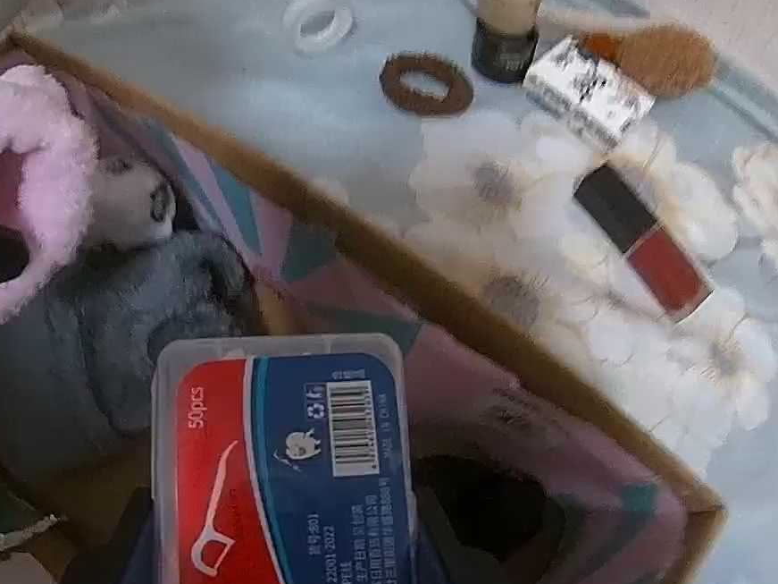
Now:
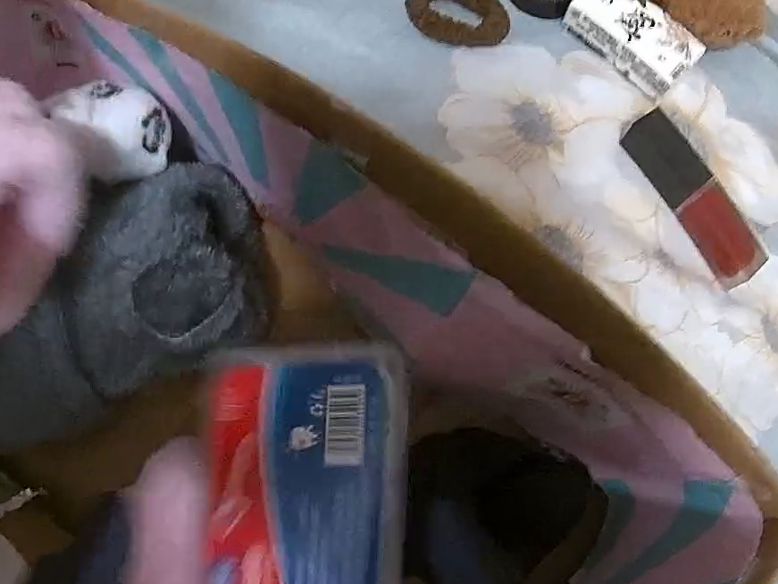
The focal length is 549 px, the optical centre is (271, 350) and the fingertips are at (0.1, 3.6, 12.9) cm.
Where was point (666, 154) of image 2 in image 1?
[615, 204]
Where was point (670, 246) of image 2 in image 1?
[620, 287]
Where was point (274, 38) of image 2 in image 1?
[263, 115]
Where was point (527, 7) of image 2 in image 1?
[490, 73]
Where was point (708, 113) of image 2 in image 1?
[659, 160]
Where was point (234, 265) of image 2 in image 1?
[232, 320]
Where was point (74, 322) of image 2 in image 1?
[94, 366]
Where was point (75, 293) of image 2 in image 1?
[95, 342]
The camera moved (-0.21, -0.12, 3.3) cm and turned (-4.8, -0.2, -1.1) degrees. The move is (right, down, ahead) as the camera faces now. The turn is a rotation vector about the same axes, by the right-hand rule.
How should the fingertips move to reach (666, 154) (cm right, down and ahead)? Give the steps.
In image 1: (615, 204)
Lens distortion: too large to triangulate
Depth by eye ≈ 17.5 cm
Right of the camera ≈ 16.6 cm
Down from the camera ≈ -8.3 cm
From the fingertips = (right, down, depth) − fingertips = (16.6, -8.3, 17.5) − (0.1, 3.6, 12.9) = (16.5, -11.9, 4.6) cm
Is that point where the fingertips would close? no
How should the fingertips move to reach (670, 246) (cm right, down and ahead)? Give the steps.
In image 1: (620, 287)
Lens distortion: too large to triangulate
Depth by eye ≈ 18.3 cm
Right of the camera ≈ 16.8 cm
Down from the camera ≈ -4.4 cm
From the fingertips = (right, down, depth) − fingertips = (16.8, -4.4, 18.3) − (0.1, 3.6, 12.9) = (16.7, -8.0, 5.4) cm
Is that point where the fingertips would close? no
